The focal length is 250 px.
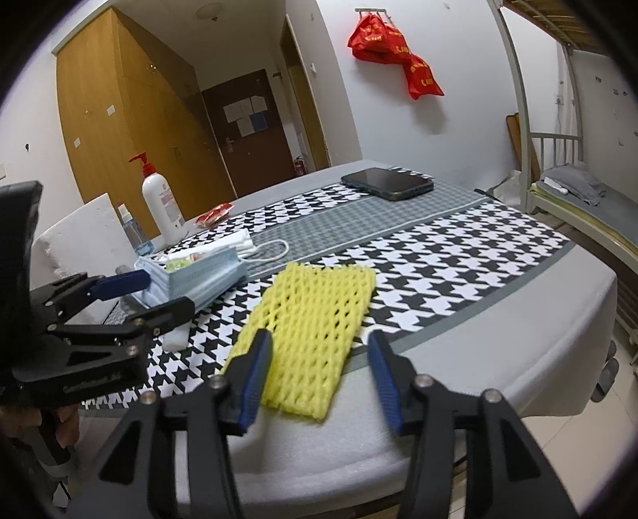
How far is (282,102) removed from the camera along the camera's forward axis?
120.76 inches

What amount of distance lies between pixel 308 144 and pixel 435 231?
9.256 feet

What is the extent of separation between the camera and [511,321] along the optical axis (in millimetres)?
111

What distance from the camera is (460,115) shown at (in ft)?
3.910

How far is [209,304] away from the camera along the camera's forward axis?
21.0 centimetres

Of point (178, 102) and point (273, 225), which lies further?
point (178, 102)

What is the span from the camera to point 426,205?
0.266 metres

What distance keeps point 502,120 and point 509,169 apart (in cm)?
42.9

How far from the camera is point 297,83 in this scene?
6.978 ft

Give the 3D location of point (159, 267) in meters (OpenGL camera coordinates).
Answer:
(-0.125, 0.003, -0.162)

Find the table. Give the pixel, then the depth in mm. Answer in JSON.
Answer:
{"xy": [478, 351], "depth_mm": 106}

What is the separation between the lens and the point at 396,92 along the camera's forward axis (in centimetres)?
107.8

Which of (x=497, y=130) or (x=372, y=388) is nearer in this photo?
(x=372, y=388)

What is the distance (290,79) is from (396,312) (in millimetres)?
2983

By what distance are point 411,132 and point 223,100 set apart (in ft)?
10.351

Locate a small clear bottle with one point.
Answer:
(133, 232)

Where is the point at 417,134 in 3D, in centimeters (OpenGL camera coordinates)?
(59.9, 83.5, -123.5)

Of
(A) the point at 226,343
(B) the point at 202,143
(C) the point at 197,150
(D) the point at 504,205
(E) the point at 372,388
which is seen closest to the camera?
(E) the point at 372,388

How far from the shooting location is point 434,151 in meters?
1.303
